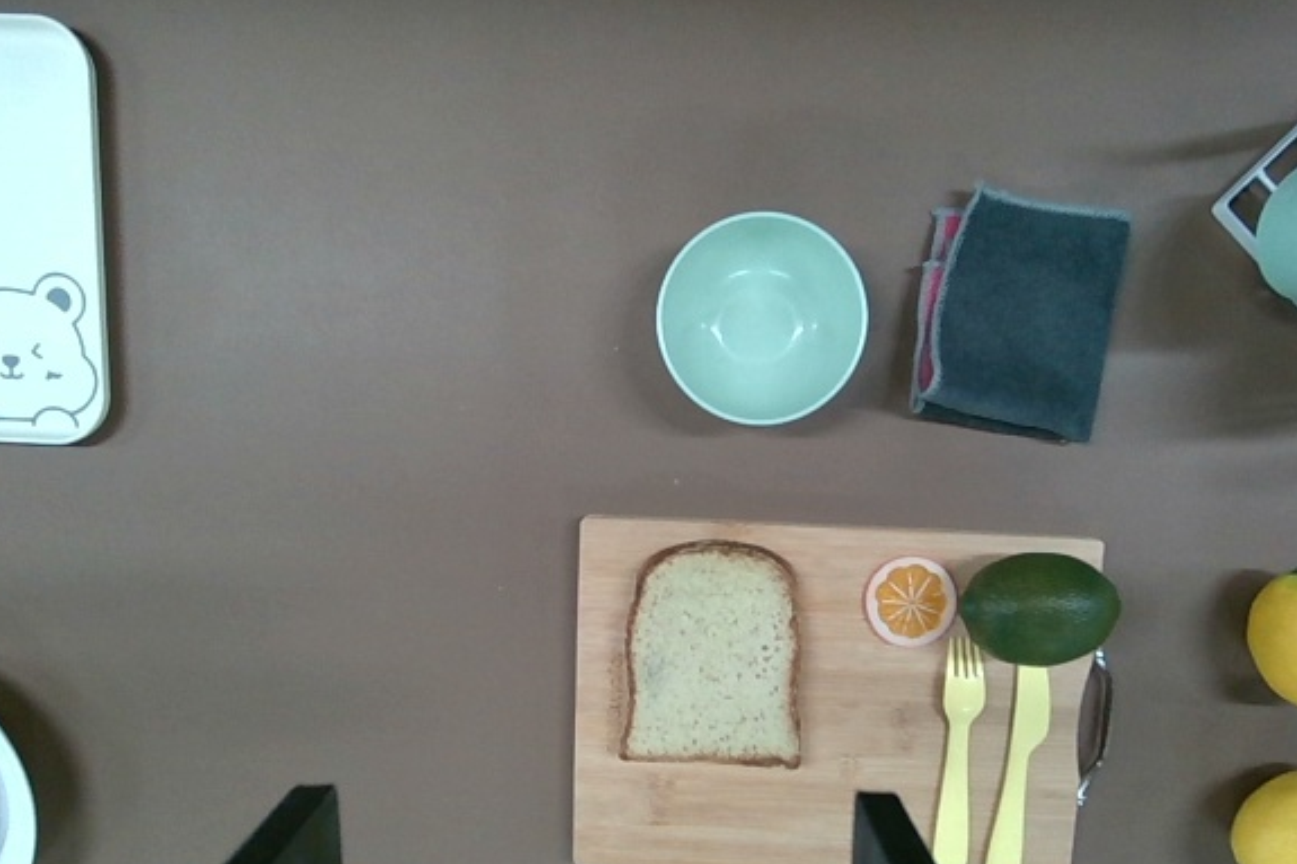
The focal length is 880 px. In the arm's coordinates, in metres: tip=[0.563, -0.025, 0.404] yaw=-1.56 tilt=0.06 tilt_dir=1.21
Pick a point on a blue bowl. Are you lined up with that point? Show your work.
Blue bowl: pixel (763, 298)
Going straight down, the gripper lands at: (676, 531)
Error right in the picture ≈ 0.055 m
Error up in the picture ≈ 0.143 m
Picture right, in the arm's axes = (cos(yaw), sin(yaw)) = (cos(-1.56), sin(-1.56)) = (0.011, -1.000)
Picture up, in the arm's axes = (-sin(yaw), cos(yaw)) = (1.000, 0.011)
Move = error right × picture right + error up × picture up = 0.055 × (0.011, -1.000) + 0.143 × (1.000, 0.011) = (0.144, -0.053) m
New position = tip + move = (0.563, -0.025) + (0.144, -0.053) = (0.707, -0.078) m
Length of the move = √(0.144² + (-0.053)²) = 0.153 m
Lined up (within 0.02 m)? 0.153 ≥ 0.02, so no
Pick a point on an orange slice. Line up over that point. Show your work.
Orange slice: pixel (910, 603)
Going straight down, the gripper lands at: (676, 531)
Error right in the picture ≈ 0.147 m
Error up in the picture ≈ -0.047 m
Picture right, in the arm's axes = (cos(yaw), sin(yaw)) = (cos(-1.56), sin(-1.56)) = (0.011, -1.000)
Picture up, in the arm's axes = (-sin(yaw), cos(yaw)) = (1.000, 0.011)
Move = error right × picture right + error up × picture up = 0.147 × (0.011, -1.000) + (-0.047) × (1.000, 0.011) = (-0.045, -0.148) m
New position = tip + move = (0.563, -0.025) + (-0.045, -0.148) = (0.518, -0.173) m
Length of the move = √((-0.045)² + (-0.148)²) = 0.155 m
Lined up before moving (within 0.02 m)? 0.155 ≥ 0.02, so no
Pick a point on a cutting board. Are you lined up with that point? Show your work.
Cutting board: pixel (869, 695)
Going straight down, the gripper lands at: (676, 531)
Error right in the picture ≈ 0.123 m
Error up in the picture ≈ -0.108 m
Picture right, in the arm's axes = (cos(yaw), sin(yaw)) = (cos(-1.56), sin(-1.56)) = (0.011, -1.000)
Picture up, in the arm's axes = (-sin(yaw), cos(yaw)) = (1.000, 0.011)
Move = error right × picture right + error up × picture up = 0.123 × (0.011, -1.000) + (-0.108) × (1.000, 0.011) = (-0.107, -0.124) m
New position = tip + move = (0.563, -0.025) + (-0.107, -0.124) = (0.456, -0.149) m
Length of the move = √((-0.107)² + (-0.124)²) = 0.164 m
Lined up (within 0.02 m)? 0.164 ≥ 0.02, so no
